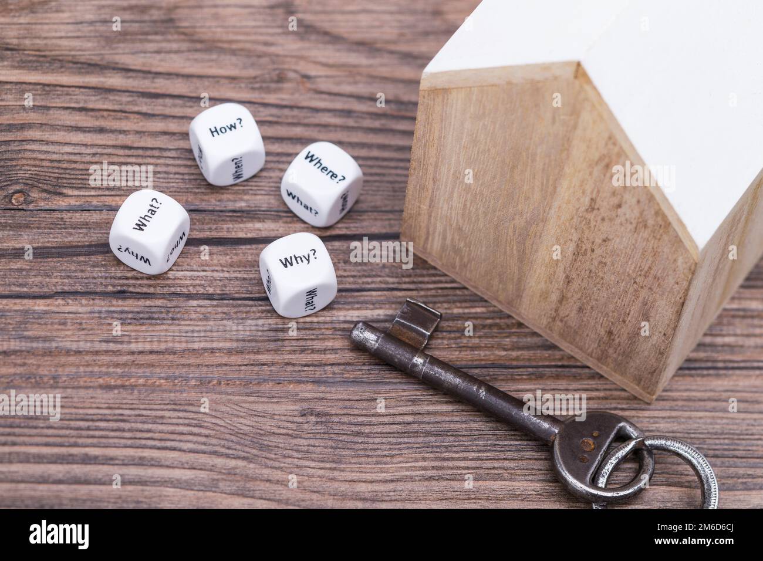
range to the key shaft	0.291m.
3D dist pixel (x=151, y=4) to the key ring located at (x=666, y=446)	0.179m.
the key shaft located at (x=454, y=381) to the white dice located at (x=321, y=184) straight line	0.058m.
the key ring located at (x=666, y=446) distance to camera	0.281m.
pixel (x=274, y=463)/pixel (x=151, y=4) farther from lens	Pixel (x=151, y=4).
